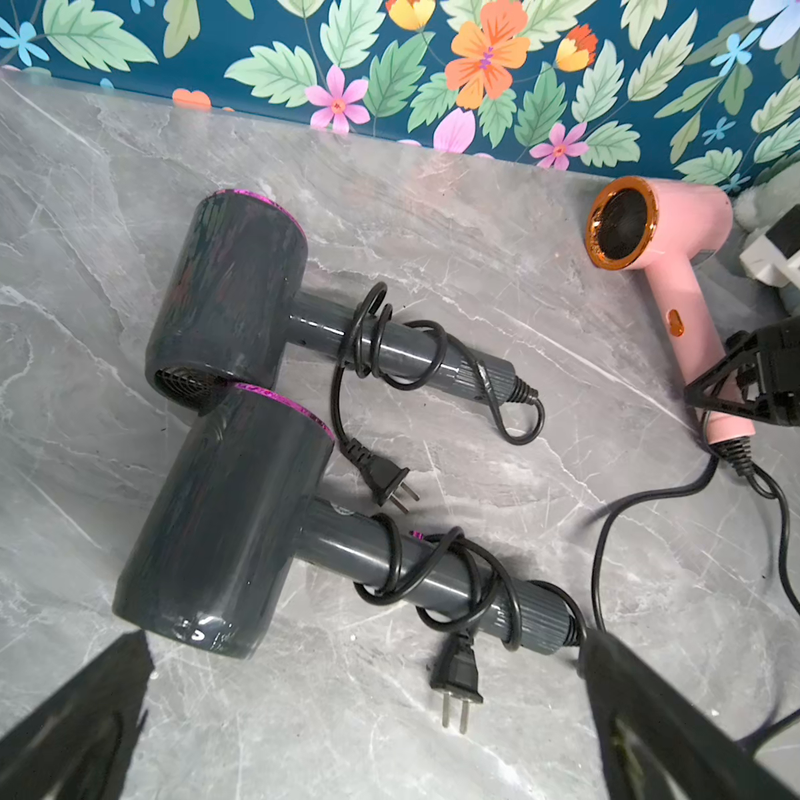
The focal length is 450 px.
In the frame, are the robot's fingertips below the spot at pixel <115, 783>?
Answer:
No.
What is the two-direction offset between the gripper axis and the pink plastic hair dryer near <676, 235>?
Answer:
You'd move 0.263 m to the right and 0.035 m up.
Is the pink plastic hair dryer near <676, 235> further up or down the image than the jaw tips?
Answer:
In the image, the pink plastic hair dryer near <676, 235> appears further up.
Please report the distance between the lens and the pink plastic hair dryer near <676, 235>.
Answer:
About 0.389 m.
